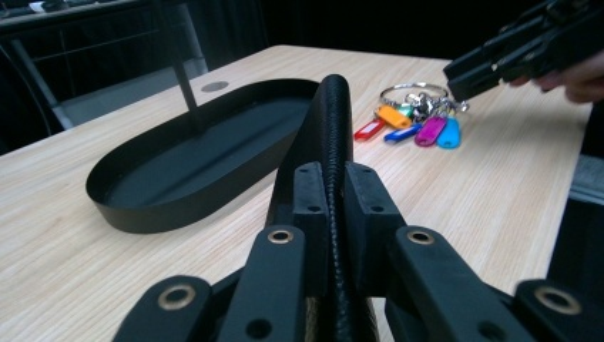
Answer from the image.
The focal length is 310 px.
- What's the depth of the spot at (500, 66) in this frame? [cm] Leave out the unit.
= 26.3
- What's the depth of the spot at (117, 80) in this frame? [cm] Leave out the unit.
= 156.6
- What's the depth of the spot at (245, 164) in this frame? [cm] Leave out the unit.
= 28.5
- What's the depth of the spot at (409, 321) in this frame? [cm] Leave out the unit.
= 6.9
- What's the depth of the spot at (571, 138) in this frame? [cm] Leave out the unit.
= 29.9
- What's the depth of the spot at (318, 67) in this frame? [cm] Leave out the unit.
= 56.8
